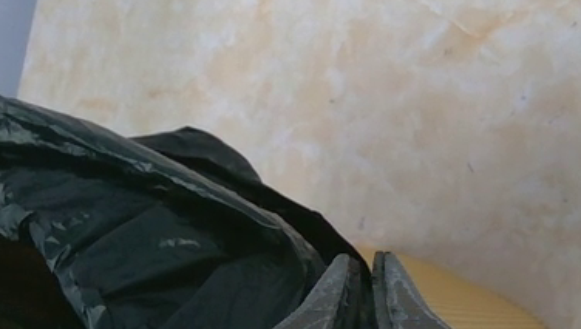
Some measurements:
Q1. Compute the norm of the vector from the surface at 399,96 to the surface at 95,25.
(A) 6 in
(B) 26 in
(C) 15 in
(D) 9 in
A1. C

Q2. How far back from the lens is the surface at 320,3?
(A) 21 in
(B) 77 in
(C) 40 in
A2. A

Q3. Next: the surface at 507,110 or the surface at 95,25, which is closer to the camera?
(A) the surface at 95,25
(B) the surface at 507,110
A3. B

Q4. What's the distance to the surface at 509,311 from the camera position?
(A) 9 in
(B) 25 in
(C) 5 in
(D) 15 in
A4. D

